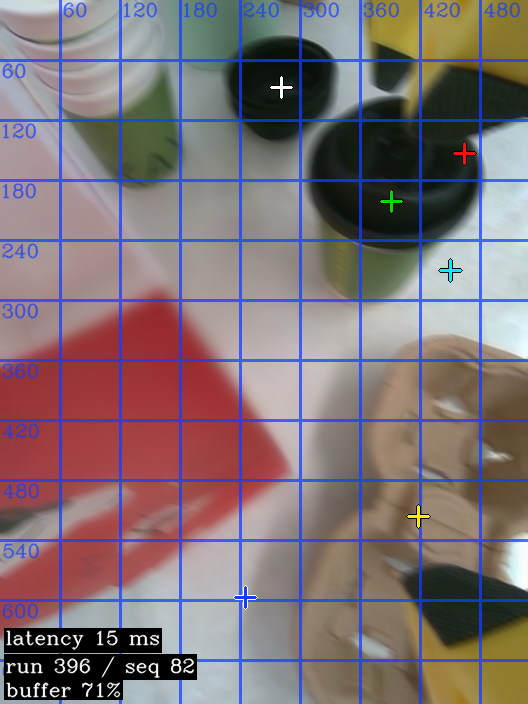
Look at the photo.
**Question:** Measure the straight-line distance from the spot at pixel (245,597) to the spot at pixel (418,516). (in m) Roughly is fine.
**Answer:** 0.12 metres

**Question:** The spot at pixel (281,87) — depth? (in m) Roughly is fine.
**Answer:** 0.37 metres

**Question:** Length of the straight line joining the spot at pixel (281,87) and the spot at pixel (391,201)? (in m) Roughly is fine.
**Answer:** 0.23 metres

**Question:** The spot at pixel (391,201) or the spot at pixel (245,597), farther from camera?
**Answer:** The spot at pixel (245,597)

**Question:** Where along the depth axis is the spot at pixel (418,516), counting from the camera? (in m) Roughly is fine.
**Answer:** 0.23 metres

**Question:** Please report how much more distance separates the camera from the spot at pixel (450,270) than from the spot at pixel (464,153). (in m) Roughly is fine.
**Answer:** 0.12 metres

